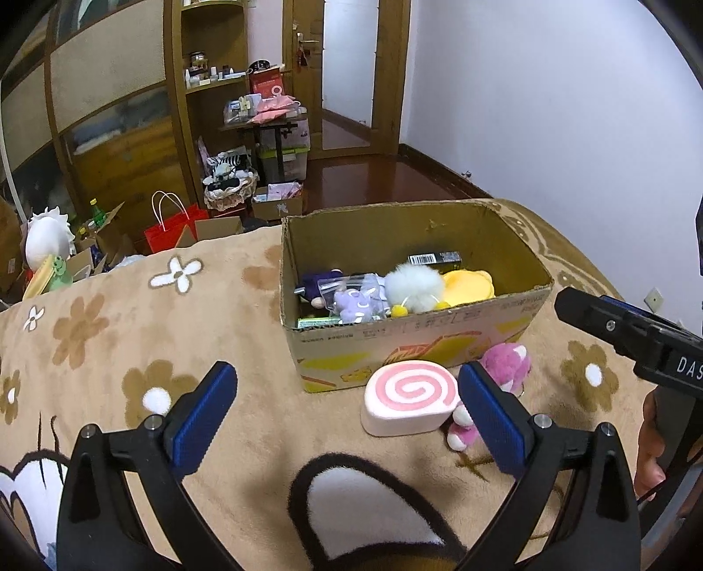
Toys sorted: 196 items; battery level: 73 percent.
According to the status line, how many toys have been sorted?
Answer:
A total of 196 items have been sorted.
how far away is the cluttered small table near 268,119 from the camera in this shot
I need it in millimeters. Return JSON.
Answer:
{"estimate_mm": 893}
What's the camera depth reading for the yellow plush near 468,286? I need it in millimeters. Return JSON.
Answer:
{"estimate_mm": 270}
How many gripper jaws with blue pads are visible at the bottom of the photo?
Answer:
Two jaws
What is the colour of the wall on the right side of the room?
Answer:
White
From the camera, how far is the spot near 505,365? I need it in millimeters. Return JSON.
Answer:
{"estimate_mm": 196}
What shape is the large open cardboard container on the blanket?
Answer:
The cardboard container is rectangular.
